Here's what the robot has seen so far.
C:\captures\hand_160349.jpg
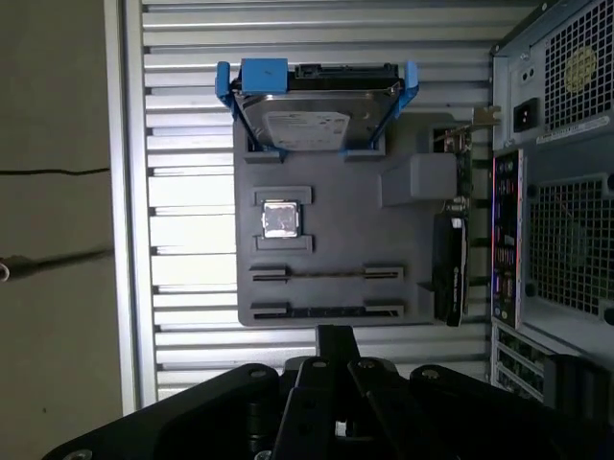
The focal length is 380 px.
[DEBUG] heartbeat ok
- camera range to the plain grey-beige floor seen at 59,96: 115.3 centimetres.
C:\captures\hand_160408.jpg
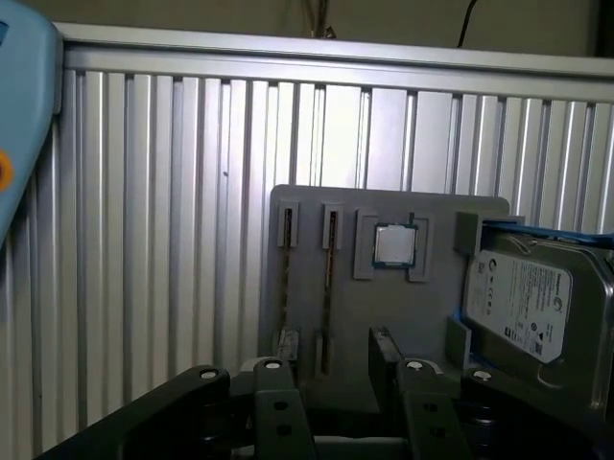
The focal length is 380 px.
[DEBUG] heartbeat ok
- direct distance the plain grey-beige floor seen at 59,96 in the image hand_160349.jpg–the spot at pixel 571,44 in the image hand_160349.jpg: 133.0 centimetres.
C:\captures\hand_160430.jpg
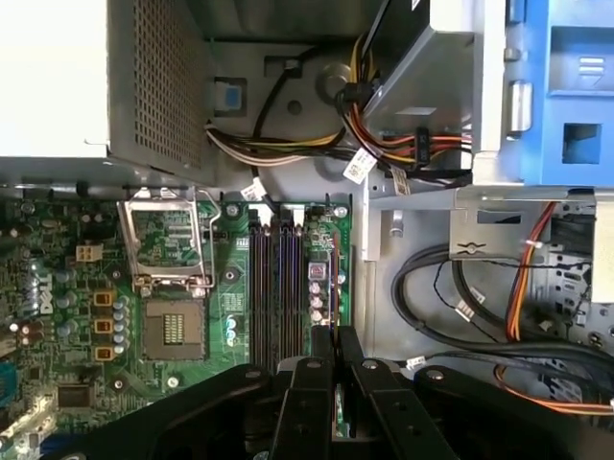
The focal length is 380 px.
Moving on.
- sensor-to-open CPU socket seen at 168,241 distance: 24.9 centimetres.
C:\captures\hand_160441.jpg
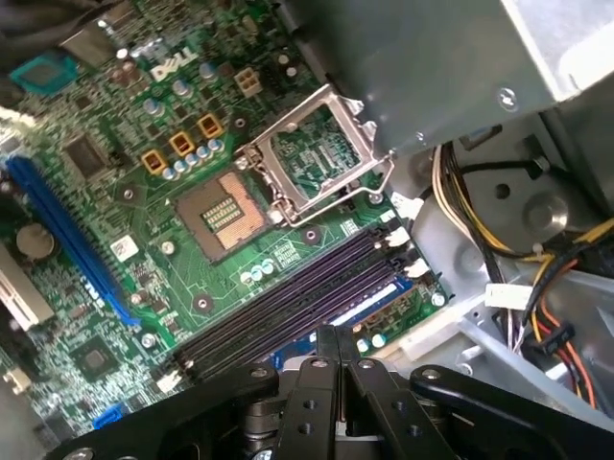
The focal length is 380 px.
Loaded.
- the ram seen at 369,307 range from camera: 19.6 centimetres.
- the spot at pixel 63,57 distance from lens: 19.3 centimetres.
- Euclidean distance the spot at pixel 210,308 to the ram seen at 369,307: 9.2 centimetres.
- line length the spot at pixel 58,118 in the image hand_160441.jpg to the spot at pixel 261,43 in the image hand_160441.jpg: 11.9 centimetres.
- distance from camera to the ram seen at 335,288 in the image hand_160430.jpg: 26.0 centimetres.
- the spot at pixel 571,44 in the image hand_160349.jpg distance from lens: 27.8 centimetres.
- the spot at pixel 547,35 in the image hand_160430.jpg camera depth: 9.9 centimetres.
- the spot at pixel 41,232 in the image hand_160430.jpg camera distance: 24.5 centimetres.
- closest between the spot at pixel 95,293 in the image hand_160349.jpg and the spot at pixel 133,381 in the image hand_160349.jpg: The spot at pixel 133,381 in the image hand_160349.jpg.
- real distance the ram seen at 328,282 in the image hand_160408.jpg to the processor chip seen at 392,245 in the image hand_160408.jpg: 6.1 centimetres.
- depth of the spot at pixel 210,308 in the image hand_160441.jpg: 22.1 centimetres.
